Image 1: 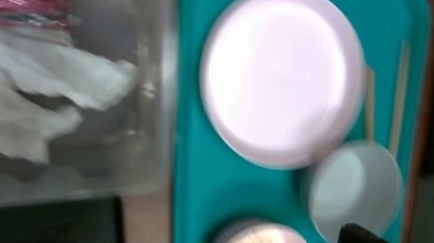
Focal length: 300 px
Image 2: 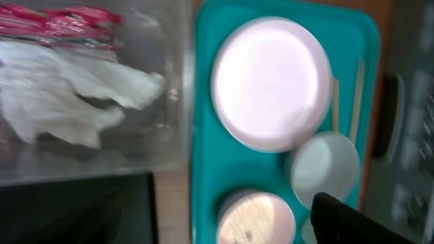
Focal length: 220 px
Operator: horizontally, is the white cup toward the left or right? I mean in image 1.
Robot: right
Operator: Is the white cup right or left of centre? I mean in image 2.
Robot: right
